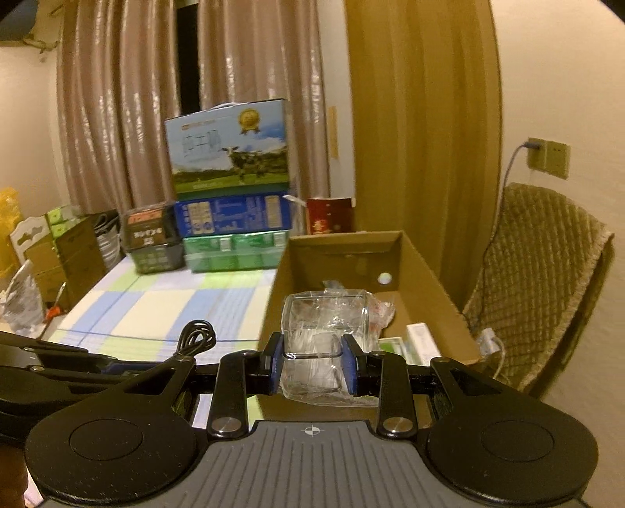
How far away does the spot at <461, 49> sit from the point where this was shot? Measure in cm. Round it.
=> 60 centimeters
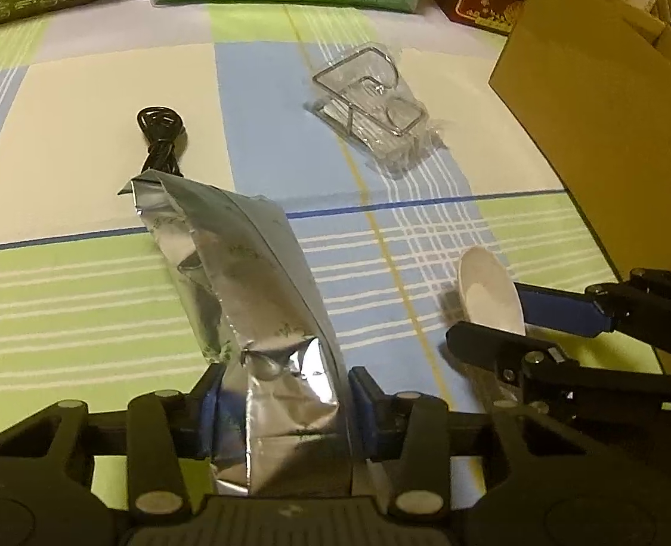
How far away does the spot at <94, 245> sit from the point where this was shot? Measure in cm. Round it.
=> 19 centimeters
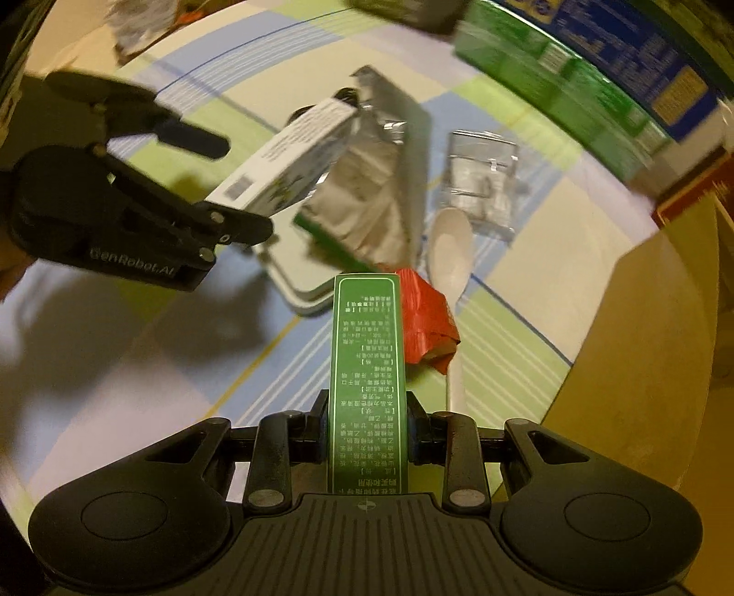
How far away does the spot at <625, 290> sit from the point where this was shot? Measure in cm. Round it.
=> 20 centimeters
